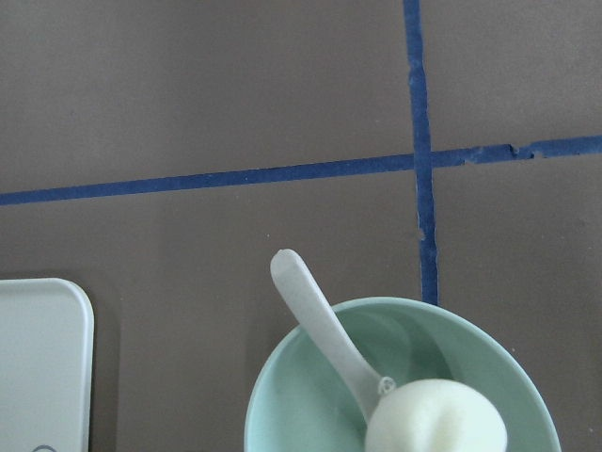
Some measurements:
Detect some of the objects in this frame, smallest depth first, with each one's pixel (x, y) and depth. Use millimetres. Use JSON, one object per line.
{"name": "white spoon", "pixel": [291, 276], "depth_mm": 202}
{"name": "light green bowl", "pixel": [298, 401], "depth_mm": 231}
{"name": "white plastic tray", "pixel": [46, 325], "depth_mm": 320}

